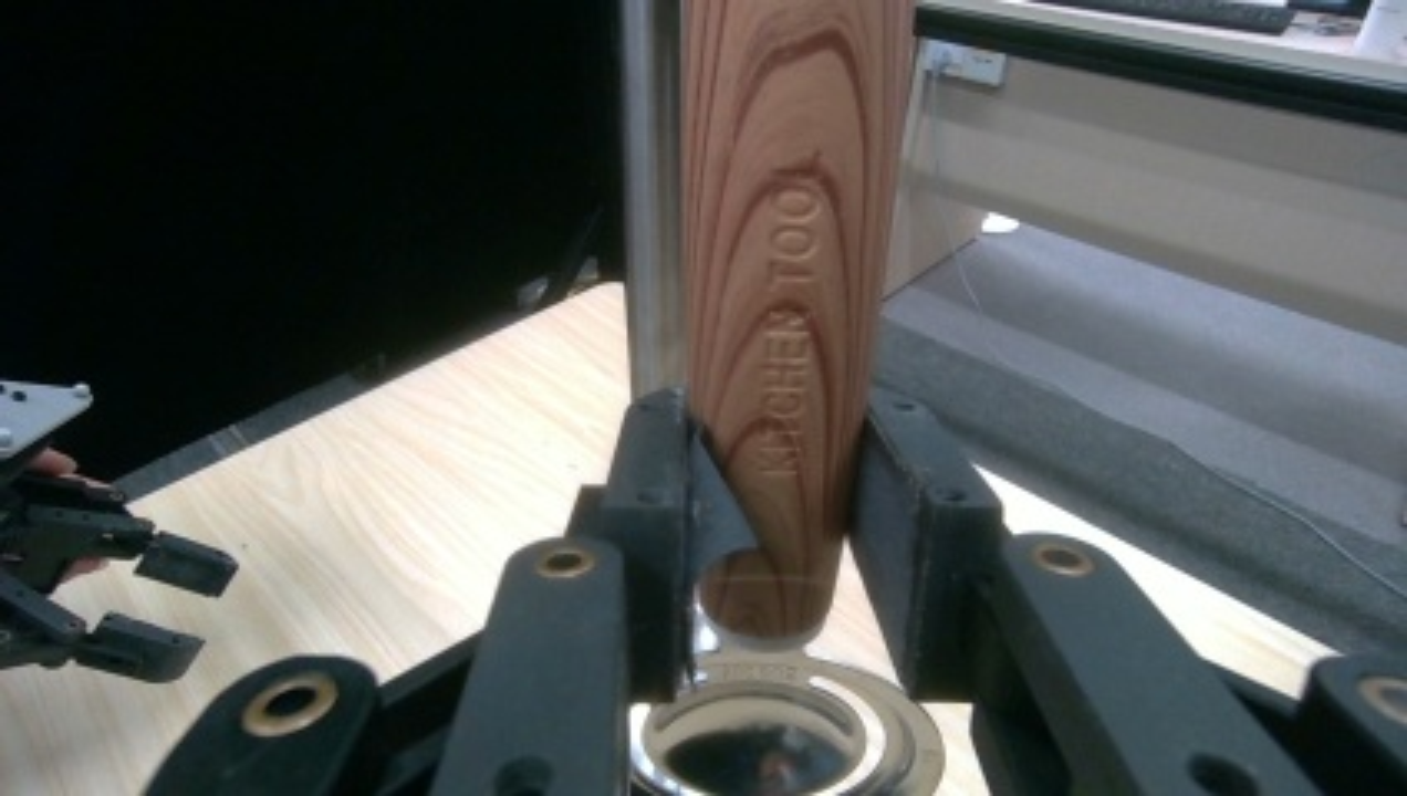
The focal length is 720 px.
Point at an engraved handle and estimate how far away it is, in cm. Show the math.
Position in the image: (798, 280)
Edge pixels: (688, 323), (874, 323)
Span in pixels = 874 - 688 = 186 px
Physical span ≈ 2.3 cm
Depth = focal length × physical span / span in pixels = 720 × 2.3 / 186 = 8.9 cm
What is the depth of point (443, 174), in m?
1.324
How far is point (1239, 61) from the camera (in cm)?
85.3
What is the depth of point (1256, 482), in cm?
152.9
